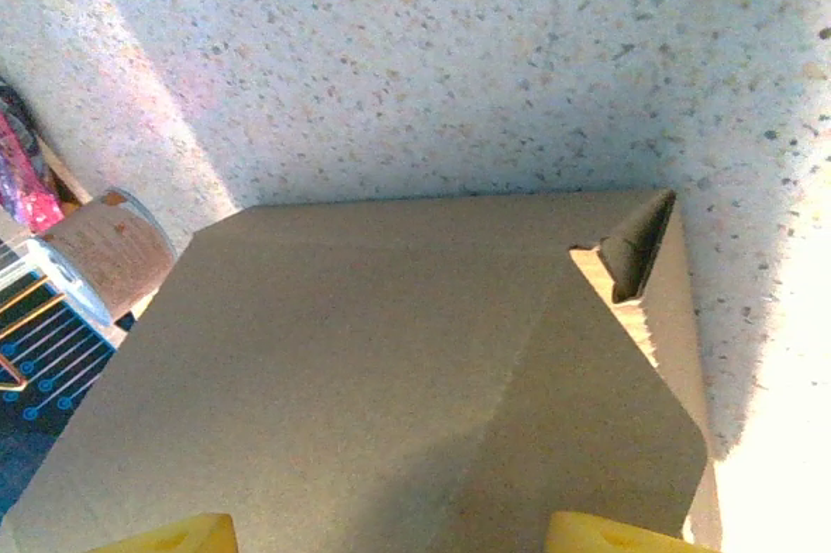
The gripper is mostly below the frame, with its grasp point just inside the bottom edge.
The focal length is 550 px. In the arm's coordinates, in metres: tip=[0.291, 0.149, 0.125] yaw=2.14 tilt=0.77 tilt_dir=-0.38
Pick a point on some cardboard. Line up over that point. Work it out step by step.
Cardboard: at (388, 383)
Where the gripper would land: (433, 485)
Error right in the image ≈ -0.023 m
Error up in the image ≈ -0.008 m (measured in the arm's xy plane; from this camera angle, the point appears above the landing spot)
Image right, in the arm's axes = (cos(yaw), sin(yaw)) = (cos(2.14), sin(2.14)) = (-0.539, 0.842)
Image up, in the arm's axes = (-sin(yaw), cos(yaw)) = (-0.842, -0.539)
Move = error right * image right + error up * image up = -0.023 * (-0.539, 0.842) + (-0.008) * (-0.842, -0.539) = (0.019, -0.015) m
Goal = tip + move = (0.291, 0.149) + (0.019, -0.015) = (0.310, 0.134) m
Length of the move = sqrt(0.019^2 + (-0.015)^2) = 0.024 m
Lined up already (within 0.02 m)? 0.024 >= 0.02, so no
